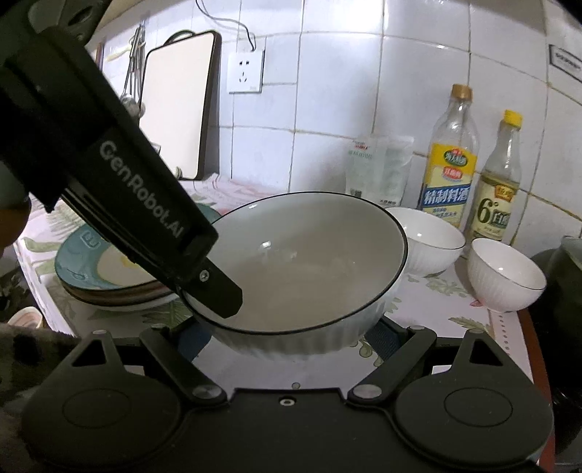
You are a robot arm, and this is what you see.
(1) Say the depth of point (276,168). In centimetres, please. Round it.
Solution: 55 centimetres
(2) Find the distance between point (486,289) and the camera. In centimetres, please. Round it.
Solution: 25 centimetres
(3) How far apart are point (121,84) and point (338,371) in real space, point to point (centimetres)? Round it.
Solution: 100 centimetres
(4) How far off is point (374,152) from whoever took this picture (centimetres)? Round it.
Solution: 41 centimetres
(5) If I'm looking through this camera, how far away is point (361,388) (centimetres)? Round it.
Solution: 6 centimetres
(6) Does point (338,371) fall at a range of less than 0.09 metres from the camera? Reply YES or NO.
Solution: NO
